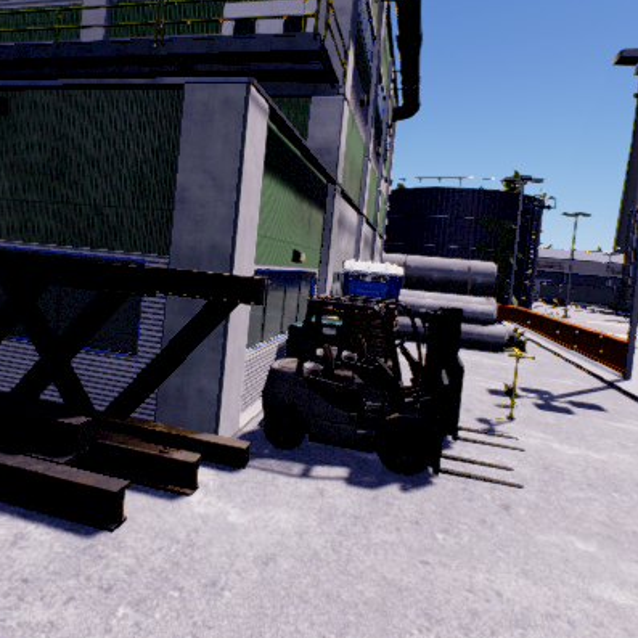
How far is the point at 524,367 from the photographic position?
1828 cm

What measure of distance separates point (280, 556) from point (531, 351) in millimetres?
20231

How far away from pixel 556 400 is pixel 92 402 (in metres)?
10.8

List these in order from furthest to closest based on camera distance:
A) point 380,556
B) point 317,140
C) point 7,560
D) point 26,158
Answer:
point 317,140 → point 26,158 → point 380,556 → point 7,560

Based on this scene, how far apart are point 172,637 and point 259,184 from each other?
5.76 meters

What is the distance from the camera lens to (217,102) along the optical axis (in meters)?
6.71

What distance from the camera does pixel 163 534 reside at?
4.97m

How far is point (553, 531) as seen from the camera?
20.7 ft

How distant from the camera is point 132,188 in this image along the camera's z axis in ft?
23.8

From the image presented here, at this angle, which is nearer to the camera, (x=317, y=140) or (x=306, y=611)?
(x=306, y=611)

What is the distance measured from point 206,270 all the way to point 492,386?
9.76 meters

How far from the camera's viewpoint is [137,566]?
14.5ft

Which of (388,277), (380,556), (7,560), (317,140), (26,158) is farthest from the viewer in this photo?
(388,277)

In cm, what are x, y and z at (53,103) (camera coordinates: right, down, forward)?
(-417, -339, 738)

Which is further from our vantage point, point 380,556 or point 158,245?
point 158,245

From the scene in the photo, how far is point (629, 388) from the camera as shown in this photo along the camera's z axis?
15.6 m

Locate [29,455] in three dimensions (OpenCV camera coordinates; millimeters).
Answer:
(-3142, 1468, 5359)

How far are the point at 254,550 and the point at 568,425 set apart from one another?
27.3 feet

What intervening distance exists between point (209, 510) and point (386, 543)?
1.84 m

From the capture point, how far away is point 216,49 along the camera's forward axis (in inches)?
457

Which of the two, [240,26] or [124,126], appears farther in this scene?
[240,26]

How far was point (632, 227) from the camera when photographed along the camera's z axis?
81734 mm

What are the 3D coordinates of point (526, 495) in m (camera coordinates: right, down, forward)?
(2.60, 2.23, 7.22)
